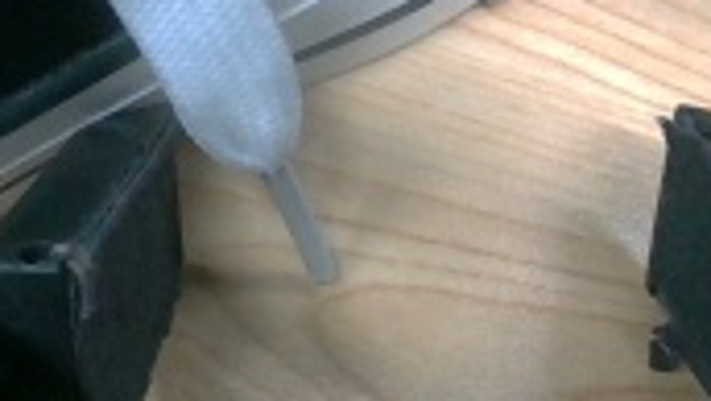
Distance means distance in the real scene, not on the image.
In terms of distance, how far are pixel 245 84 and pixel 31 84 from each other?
0.020m

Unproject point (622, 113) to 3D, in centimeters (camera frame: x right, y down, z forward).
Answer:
(3.6, -1.2, 12.2)

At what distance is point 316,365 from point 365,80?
0.040 m

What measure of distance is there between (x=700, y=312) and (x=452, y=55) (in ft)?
0.174

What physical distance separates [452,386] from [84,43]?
56 millimetres

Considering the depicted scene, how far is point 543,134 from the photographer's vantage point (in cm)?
12.0

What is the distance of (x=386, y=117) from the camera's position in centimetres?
12.0

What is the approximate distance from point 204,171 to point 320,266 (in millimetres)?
22

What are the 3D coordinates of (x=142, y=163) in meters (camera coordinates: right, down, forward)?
(-0.019, -0.003, 0.078)

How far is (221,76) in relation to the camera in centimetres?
8.0

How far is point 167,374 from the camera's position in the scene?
0.105 metres

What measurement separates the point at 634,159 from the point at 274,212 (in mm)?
48

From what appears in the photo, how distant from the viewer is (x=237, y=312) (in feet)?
0.355

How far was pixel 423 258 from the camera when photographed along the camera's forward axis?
0.112 metres

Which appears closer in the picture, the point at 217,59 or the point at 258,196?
the point at 217,59

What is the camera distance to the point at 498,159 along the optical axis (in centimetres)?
11.8

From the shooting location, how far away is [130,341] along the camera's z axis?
0.076m

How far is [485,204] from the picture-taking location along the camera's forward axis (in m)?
0.115

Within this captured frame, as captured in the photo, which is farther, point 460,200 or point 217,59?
point 460,200

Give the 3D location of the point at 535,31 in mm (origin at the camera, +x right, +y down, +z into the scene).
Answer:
(26, -24, 127)
